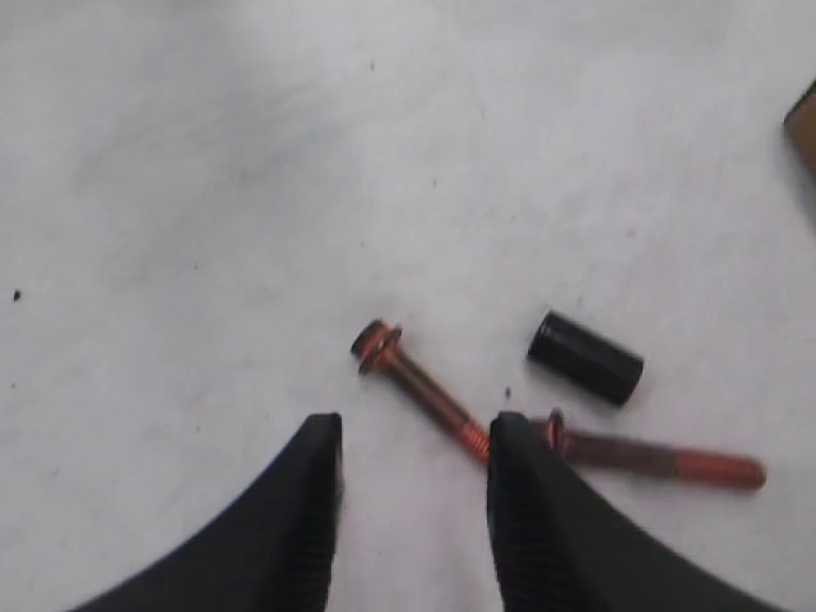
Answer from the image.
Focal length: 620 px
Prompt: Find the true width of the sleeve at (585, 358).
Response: 18 mm

